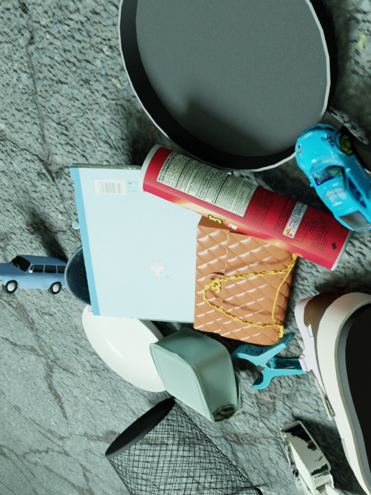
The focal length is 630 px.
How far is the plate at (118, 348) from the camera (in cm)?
100.1
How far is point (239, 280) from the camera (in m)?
0.699
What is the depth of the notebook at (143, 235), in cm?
77.7
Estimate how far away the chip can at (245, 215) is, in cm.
64.1
